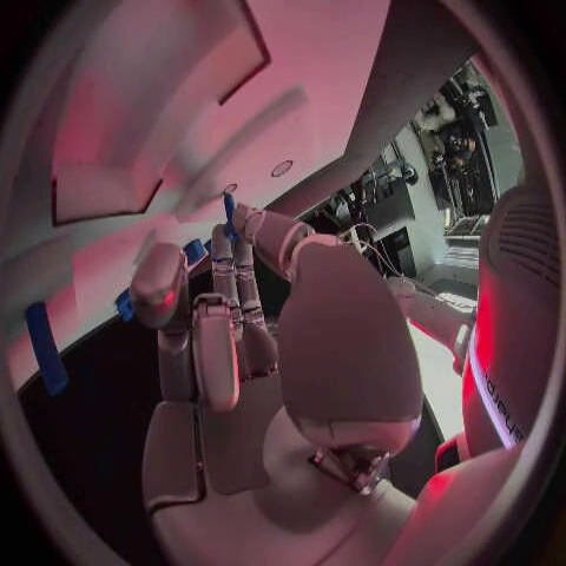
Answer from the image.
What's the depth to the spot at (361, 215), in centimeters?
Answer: That's 70.2 centimeters.
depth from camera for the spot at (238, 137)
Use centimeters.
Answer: About 6.8 centimeters.
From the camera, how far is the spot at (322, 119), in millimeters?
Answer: 92 millimeters.
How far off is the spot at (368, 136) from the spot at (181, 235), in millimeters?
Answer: approx 254 millimeters
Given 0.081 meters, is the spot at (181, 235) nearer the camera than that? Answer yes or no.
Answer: No
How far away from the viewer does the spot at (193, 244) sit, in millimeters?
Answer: 156 millimeters.
